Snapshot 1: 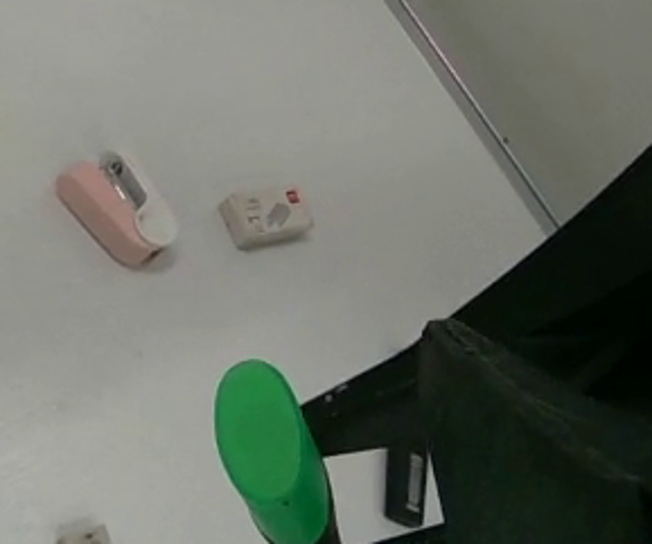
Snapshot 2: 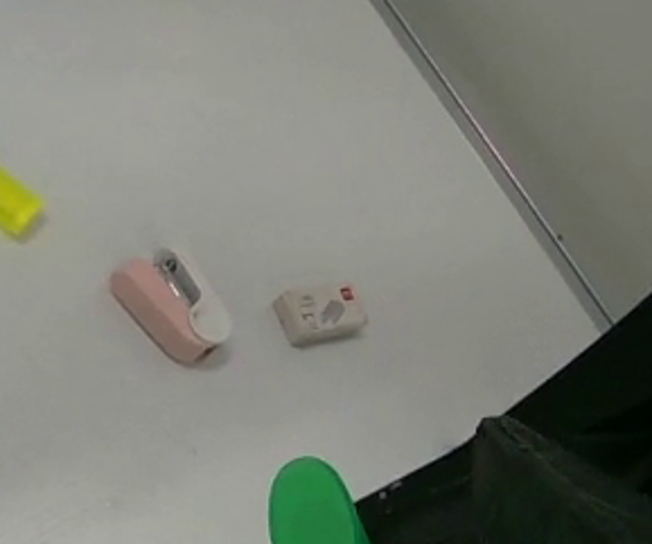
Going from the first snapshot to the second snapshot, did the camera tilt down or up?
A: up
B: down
A: up

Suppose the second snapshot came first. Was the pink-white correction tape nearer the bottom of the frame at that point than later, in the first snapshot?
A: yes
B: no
A: yes

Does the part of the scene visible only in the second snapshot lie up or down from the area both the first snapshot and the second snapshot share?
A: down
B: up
B: up

